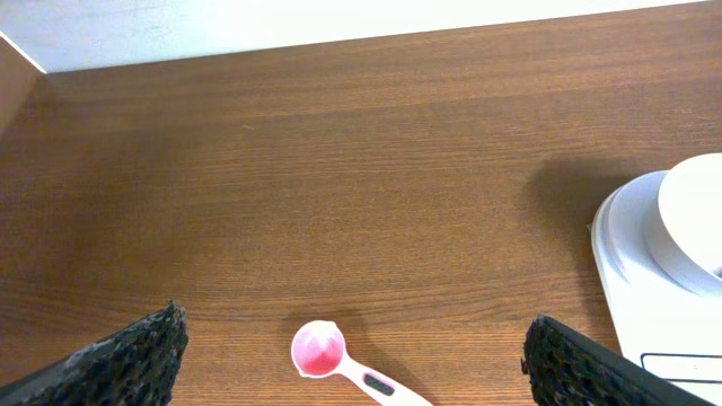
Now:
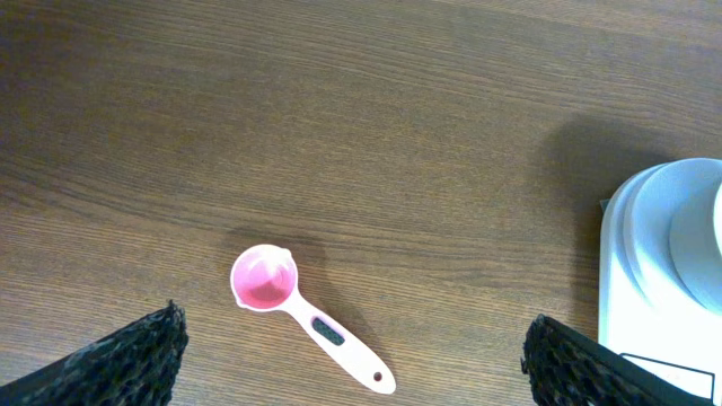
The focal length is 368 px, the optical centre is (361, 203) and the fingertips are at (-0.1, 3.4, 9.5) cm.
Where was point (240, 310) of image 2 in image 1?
[304, 383]
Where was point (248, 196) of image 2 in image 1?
[294, 287]
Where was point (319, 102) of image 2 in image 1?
[335, 201]
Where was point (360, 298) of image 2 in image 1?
[401, 352]
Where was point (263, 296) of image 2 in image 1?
[320, 365]
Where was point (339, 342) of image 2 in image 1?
[389, 392]
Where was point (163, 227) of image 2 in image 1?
[231, 326]
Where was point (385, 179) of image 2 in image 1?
[400, 250]
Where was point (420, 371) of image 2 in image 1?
out of view
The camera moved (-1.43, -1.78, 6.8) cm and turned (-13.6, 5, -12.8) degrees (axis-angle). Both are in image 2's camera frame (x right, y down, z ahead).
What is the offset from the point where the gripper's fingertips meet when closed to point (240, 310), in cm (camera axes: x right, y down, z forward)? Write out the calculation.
Match in image 1: (304, 383)
Lens distortion: small
With the camera's turn undone = (304, 383) rotated by (13.6, -5, 12.8) degrees = (249, 268)
Shift in y = 268 − 310 = -42 px
Pixels from centre = 268 − 203 = 65 px
Depth = (focal length × move down − pixels from centre × move ahead) ÷ shift = (368 × (-1.78) − 65 × 6.8) ÷ (-42) = (-655.04 − 442) ÷ (-42) = -1097.04 ÷ (-42) = 26.1 cm
Right of the camera = (x − centre x) × depth ÷ focal length = (240 − 361) × 26.1 ÷ 368 = -8.6 cm
Down from the camera = (y − centre y) × depth ÷ focal length = (310 − 203) × 26.1 ÷ 368 = 7.6 cm
From the fingertips = (right, down, depth) − fingertips = (-8.6, 7.6, 26.1) − (-0.1, 3.4, 9.5) = (-8.5, 4.2, 16.6) cm
Between the fingers? no
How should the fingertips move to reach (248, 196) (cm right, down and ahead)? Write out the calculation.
Match in image 1: (294, 287)
Lens distortion: small
With the camera's turn undone = (294, 287) rotated by (13.6, -5, 12.8) degrees = (255, 179)
Shift in y = 179 − 196 = -17 px
Pixels from centre = 179 − 203 = -24 px
Depth = (focal length × move down − pixels from centre × move ahead) ÷ shift = (368 × (-1.78) − (-24) × 6.8) ÷ (-17) = (-655.04 − (-163.2)) ÷ (-17) = -491.84 ÷ (-17) = 28.9 cm
Right of the camera = (x − centre x) × depth ÷ focal length = (248 − 361) × 28.9 ÷ 368 = -8.9 cm
Down from the camera = (y − centre y) × depth ÷ focal length = (196 − 203) × 28.9 ÷ 368 = -0.5 cm
From the fingertips = (right, down, depth) − fingertips = (-8.9, -0.5, 28.9) − (-0.1, 3.4, 9.5) = (-8.8, -3.9, 19.4) cm
Between the fingers? no
